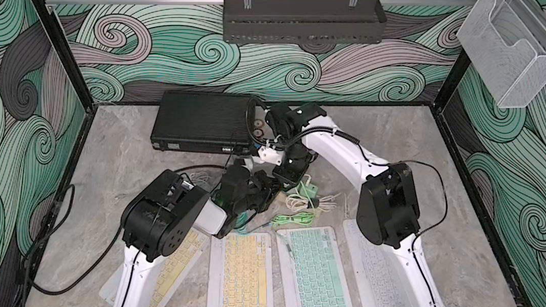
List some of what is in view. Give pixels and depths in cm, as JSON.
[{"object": "green wireless keyboard", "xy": [319, 299], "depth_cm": 83.2}, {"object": "cream white charging cable", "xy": [303, 203], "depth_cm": 92.7}, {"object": "black computer box", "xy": [234, 115], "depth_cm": 112.4}]
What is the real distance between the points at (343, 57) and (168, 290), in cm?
82.3
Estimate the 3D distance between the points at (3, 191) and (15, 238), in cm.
12.7
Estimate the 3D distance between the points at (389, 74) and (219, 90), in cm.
55.6
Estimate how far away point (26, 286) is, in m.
0.82
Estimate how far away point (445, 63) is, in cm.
115.9
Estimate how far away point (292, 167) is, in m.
0.86
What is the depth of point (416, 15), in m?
1.03
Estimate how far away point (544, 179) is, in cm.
84.8
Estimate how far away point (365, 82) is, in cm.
122.2
